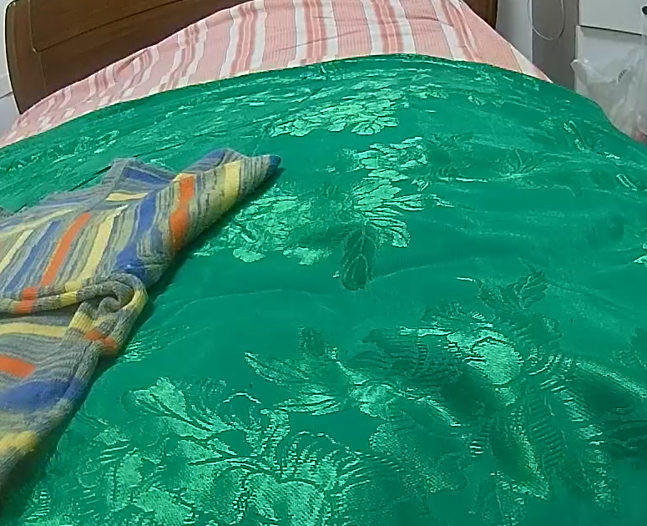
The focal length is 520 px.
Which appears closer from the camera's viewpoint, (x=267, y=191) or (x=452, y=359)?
(x=452, y=359)

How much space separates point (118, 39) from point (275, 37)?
0.74 metres

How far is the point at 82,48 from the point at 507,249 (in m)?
1.99

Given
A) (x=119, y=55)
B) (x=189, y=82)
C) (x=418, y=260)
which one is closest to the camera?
(x=418, y=260)

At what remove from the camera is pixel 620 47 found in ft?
3.93

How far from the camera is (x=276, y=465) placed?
0.367ft

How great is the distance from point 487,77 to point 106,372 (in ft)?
2.04

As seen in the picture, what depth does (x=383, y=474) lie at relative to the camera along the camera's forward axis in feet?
0.35

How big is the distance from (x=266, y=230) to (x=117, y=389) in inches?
4.42

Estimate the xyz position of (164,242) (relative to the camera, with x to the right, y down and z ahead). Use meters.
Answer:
(-0.073, -0.012, 0.231)

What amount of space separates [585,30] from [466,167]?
1.29 metres

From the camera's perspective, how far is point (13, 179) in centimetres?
58.1

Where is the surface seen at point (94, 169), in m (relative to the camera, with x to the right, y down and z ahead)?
(-0.227, -0.104, 0.475)

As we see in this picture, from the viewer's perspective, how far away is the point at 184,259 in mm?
231

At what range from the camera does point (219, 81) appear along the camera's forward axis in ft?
3.07

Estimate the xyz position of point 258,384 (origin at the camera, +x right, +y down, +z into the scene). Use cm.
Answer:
(-1.9, 3.3, 14.1)

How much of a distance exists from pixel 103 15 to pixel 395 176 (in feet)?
6.12

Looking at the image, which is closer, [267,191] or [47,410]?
[47,410]

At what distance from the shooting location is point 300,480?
0.11 metres

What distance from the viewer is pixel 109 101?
132.1 cm

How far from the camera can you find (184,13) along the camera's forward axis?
1.60 meters

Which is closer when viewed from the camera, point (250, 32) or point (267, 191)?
point (267, 191)

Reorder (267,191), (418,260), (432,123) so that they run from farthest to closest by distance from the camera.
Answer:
(432,123), (267,191), (418,260)
